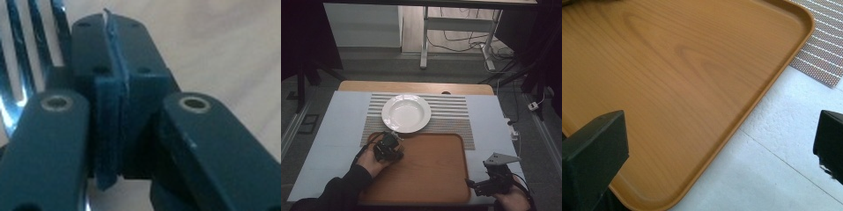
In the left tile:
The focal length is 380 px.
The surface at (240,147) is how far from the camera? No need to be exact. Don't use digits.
three inches

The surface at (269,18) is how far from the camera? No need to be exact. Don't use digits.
five inches

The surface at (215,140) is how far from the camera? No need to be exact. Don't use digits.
three inches

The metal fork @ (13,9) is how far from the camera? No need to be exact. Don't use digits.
four inches

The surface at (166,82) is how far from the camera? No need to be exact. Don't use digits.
three inches

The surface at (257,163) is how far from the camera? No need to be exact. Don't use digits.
three inches

